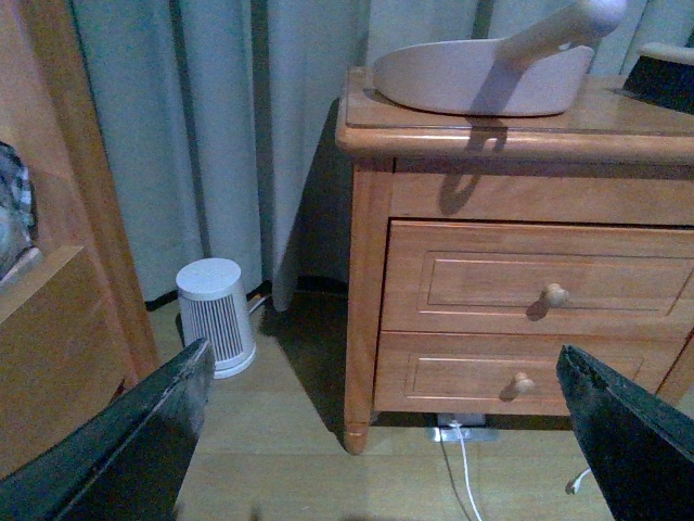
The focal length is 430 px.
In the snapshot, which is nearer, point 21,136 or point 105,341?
point 21,136

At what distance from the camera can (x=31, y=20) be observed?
1.123 feet

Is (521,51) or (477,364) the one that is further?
(477,364)

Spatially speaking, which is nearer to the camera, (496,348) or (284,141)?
(496,348)

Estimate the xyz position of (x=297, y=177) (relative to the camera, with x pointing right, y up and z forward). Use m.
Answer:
(-0.085, 0.156, 0.758)

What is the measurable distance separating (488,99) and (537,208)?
114 mm

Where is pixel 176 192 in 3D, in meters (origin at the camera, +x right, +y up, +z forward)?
(-0.317, 0.138, 0.804)

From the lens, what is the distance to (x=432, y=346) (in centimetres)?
51.2

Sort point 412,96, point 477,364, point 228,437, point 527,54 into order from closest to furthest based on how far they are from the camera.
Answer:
point 527,54
point 412,96
point 477,364
point 228,437

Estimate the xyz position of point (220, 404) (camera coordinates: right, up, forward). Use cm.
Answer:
(-21.5, -23.5, 73.8)

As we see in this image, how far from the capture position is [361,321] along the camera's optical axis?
493 mm

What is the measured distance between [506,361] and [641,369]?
165 mm

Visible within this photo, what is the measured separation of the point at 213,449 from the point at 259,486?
0.329ft

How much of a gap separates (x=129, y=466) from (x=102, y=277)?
43.6cm

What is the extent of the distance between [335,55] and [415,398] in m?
0.535

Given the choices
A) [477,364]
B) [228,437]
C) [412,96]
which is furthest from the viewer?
[228,437]

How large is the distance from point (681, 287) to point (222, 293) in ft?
1.986

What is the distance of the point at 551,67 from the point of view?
14.96 inches

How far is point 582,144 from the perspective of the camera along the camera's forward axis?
37.9cm

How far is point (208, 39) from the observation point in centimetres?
62.4

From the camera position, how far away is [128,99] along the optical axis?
2.188 ft

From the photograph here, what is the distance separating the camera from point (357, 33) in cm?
66.9

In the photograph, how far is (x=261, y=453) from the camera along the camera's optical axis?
661mm
